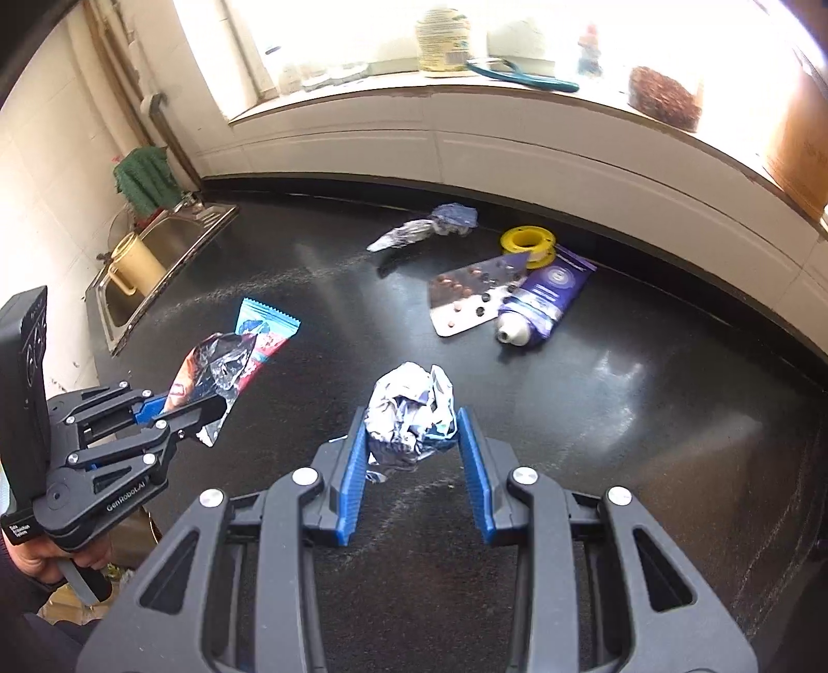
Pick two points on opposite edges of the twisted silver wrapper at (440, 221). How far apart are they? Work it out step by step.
True span ≈ 10.5 cm
Edge pixels: (385, 232), (477, 215)
Span in pixels = √((477 − 385)² + (232 − 215)²) = 94 px
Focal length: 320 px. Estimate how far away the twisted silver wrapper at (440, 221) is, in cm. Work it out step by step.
Depth = focal length × true span ÷ span in pixels = 320 × 10.5 ÷ 94 = 35.7 cm
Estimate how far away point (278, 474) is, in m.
0.244
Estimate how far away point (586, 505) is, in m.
0.068
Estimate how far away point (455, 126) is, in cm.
28.5
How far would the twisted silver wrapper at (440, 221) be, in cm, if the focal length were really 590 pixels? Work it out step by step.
Depth = focal length × true span ÷ span in pixels = 590 × 10.5 ÷ 94 = 65.9 cm
